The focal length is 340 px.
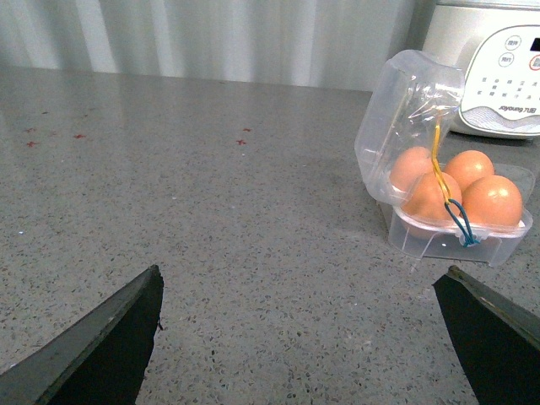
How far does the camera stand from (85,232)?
0.268 meters

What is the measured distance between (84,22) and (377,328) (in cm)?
80.9

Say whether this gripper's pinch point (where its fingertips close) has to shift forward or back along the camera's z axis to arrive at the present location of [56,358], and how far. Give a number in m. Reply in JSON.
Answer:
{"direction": "back", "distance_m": 0.038}

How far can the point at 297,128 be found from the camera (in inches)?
19.41

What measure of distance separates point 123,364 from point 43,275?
0.191m

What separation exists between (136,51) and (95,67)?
10.5 cm

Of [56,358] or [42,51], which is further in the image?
[42,51]

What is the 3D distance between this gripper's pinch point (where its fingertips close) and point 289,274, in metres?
0.140

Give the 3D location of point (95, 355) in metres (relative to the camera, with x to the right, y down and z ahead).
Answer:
(-0.035, 0.030, 0.068)

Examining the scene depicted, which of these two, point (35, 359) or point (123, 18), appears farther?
point (123, 18)

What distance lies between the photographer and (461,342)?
0.296ft

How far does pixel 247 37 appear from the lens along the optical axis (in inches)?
27.08

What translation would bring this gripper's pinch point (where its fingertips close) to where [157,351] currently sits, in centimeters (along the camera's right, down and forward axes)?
(-7.1, 5.8, 8.3)

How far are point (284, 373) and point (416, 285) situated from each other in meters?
0.117

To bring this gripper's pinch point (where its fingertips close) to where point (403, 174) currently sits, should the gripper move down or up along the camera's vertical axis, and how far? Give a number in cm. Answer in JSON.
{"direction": "up", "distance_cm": 4.4}

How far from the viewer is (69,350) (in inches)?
2.60

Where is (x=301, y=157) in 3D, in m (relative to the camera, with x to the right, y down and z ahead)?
(0.039, -0.061, 0.410)

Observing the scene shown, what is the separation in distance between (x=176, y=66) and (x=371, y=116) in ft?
1.954

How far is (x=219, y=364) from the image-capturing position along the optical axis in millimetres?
180

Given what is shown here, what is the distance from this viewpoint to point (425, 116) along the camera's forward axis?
199 mm

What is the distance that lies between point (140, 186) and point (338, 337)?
0.236 metres

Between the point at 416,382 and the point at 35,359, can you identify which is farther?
the point at 416,382

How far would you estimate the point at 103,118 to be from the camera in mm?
489

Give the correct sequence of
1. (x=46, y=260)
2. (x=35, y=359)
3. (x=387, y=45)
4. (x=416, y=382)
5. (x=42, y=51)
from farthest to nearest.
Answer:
(x=42, y=51) > (x=387, y=45) > (x=46, y=260) > (x=416, y=382) > (x=35, y=359)

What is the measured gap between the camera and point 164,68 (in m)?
0.734

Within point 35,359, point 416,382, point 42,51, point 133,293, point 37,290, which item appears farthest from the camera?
point 42,51

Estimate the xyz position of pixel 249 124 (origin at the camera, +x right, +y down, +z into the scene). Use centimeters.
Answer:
(-3.0, -12.3, 50.1)
